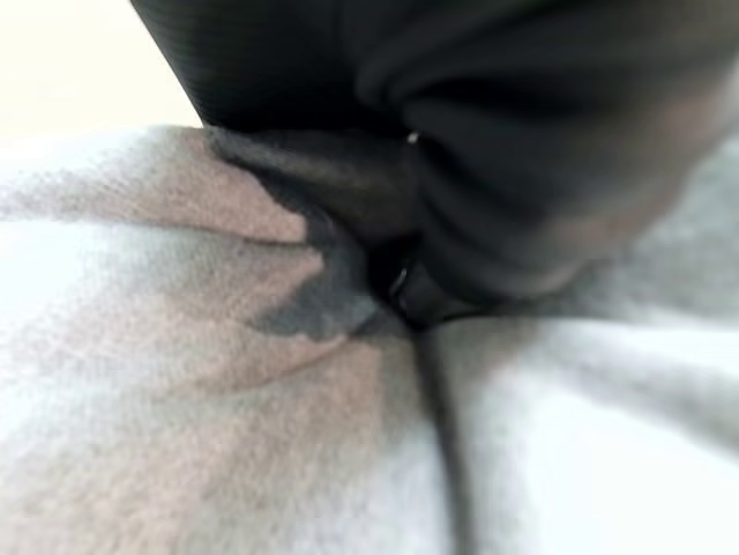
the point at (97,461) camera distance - 3 in
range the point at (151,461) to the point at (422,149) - 3 in
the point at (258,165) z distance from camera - 3 in
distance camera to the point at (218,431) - 3 in
